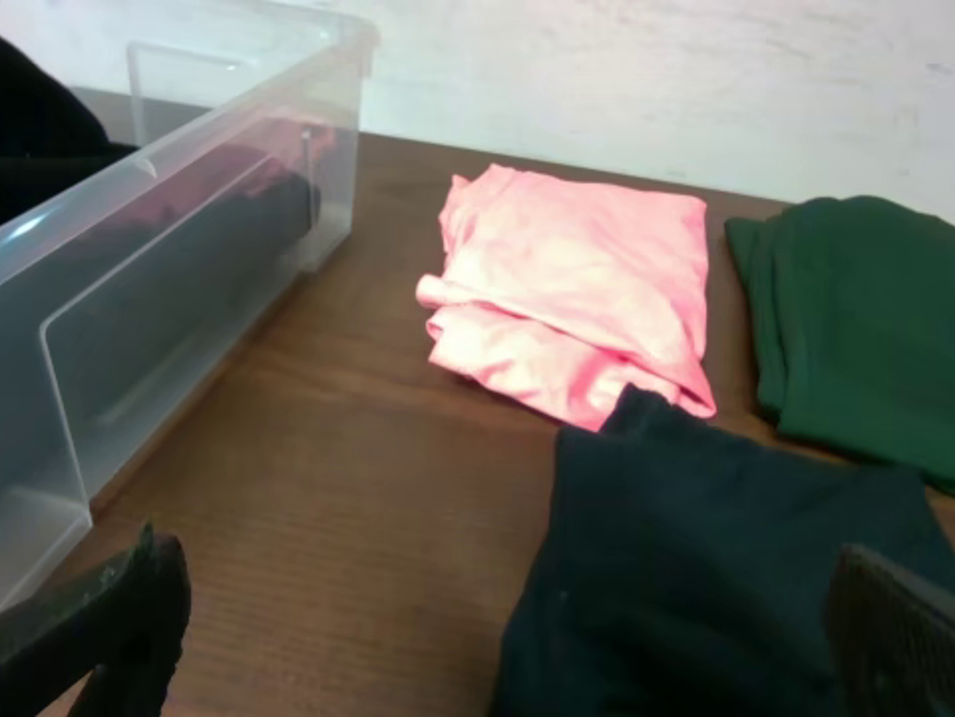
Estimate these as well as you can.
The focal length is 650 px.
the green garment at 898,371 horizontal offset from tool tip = Right by 0.206 m
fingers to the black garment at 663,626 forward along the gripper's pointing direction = 0.092 m
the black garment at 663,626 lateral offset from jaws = Right by 0.054 m
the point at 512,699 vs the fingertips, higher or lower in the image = Lower
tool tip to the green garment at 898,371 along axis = 0.235 m
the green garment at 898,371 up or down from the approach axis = Down
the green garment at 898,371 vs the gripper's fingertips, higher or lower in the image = Higher
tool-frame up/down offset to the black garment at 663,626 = Down by 0.106 m
